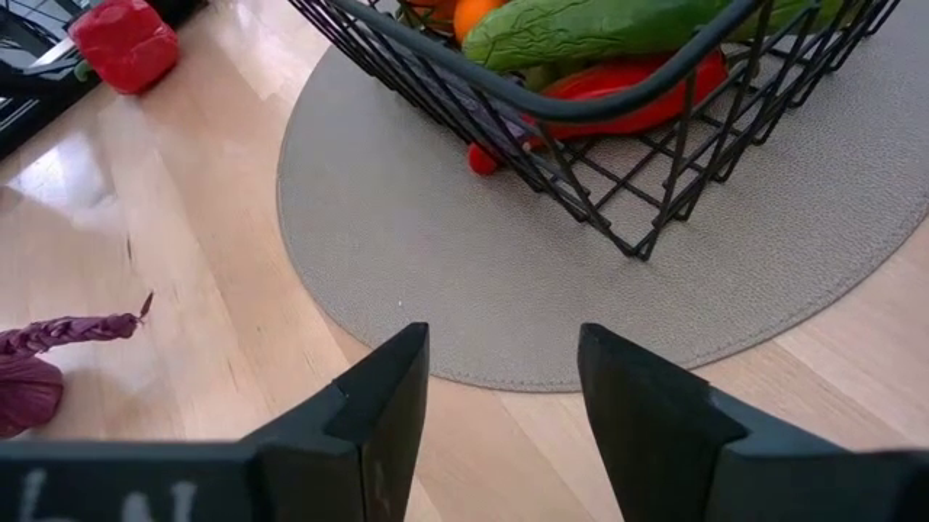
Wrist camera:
Input: If this image were projected onto a see-through screen, is the basket at (627, 183) on the left or right for viewers on the projector's side?
Output: right
Input: Would the basket at (627, 183) get closer to the centre if the camera's view shifted right?
Output: yes
